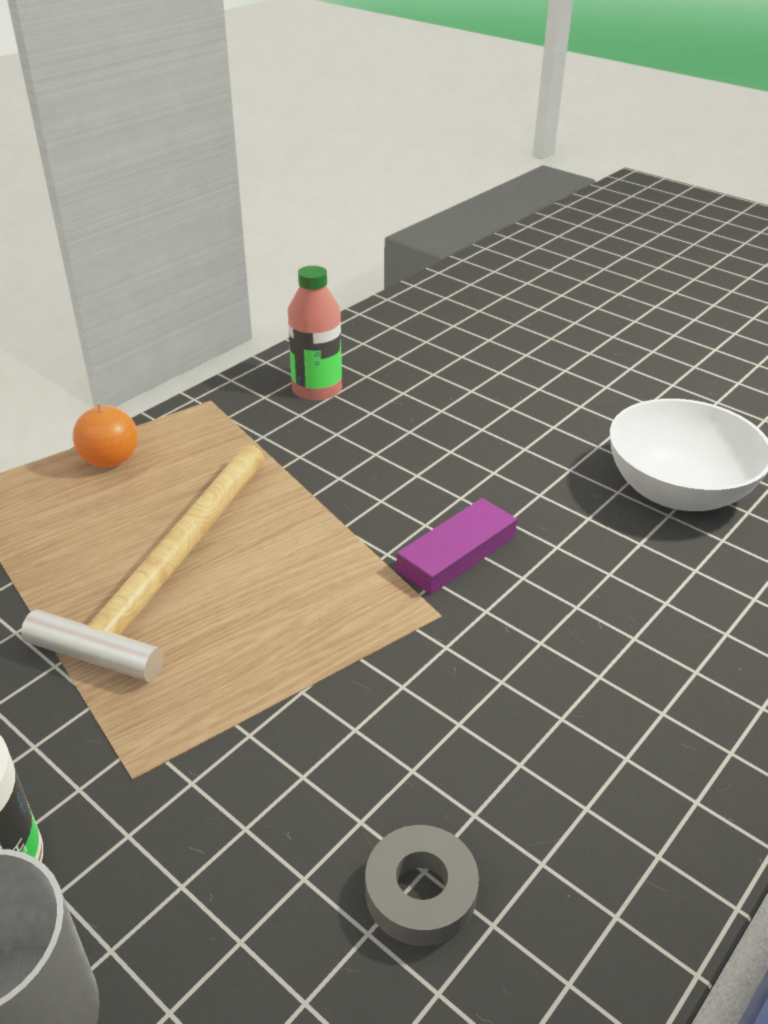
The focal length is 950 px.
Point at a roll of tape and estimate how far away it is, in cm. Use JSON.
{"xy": [410, 911], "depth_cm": 56.2}
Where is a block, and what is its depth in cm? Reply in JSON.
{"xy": [455, 545], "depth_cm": 81.5}
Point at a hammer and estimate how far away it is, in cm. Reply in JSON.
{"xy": [141, 586], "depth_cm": 76.8}
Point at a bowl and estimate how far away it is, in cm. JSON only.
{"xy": [688, 453], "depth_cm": 94.6}
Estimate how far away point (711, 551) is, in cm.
84.6
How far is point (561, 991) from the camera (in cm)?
54.5
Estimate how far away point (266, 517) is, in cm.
87.5
